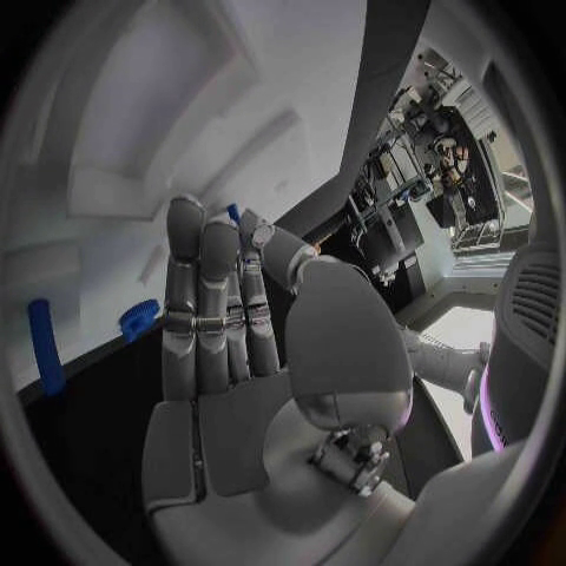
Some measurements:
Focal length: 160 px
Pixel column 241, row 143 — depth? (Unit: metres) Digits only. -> 0.079
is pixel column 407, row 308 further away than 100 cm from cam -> Yes
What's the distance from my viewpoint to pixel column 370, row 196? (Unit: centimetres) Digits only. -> 154.3
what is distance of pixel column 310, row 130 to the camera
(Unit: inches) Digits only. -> 4.0
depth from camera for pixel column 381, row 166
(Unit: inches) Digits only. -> 37.3
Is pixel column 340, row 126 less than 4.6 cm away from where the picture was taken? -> No
